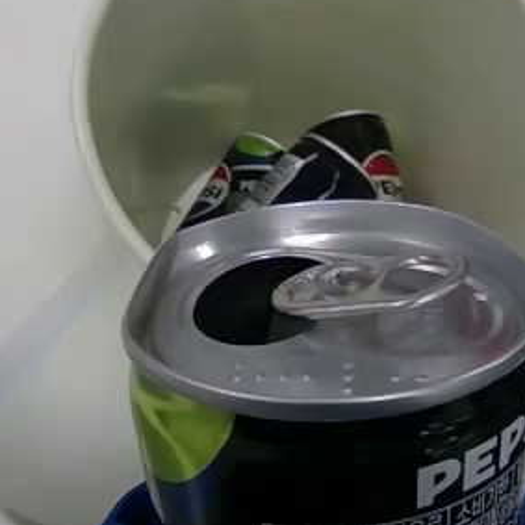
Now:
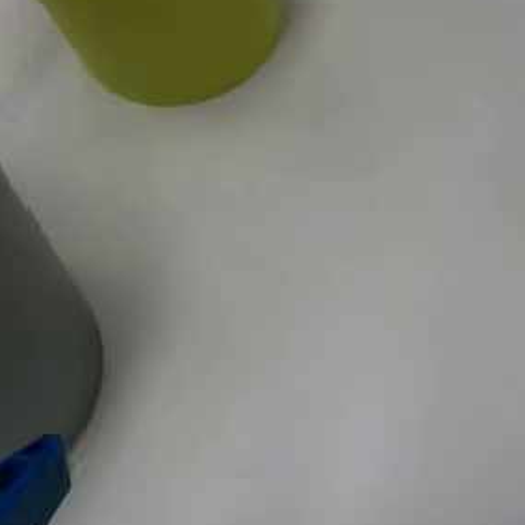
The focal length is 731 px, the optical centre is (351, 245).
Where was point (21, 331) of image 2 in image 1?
out of view
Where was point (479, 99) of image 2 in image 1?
out of view
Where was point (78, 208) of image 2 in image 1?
[109, 468]
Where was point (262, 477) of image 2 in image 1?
out of view
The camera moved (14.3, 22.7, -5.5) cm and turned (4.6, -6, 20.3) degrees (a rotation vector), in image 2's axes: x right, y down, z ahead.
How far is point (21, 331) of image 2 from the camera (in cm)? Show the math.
In image 1: out of view, so can't triangulate
Depth ≈ 30.6 cm
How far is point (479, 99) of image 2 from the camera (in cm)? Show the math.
In image 1: out of view, so can't triangulate
Depth ≈ 52.2 cm
